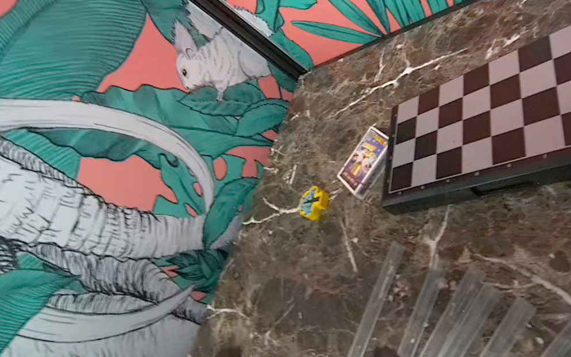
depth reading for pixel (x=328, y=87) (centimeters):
76.7
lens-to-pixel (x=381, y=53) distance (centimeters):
65.9
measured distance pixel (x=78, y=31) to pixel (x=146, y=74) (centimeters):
13.3
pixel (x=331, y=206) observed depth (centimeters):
59.9
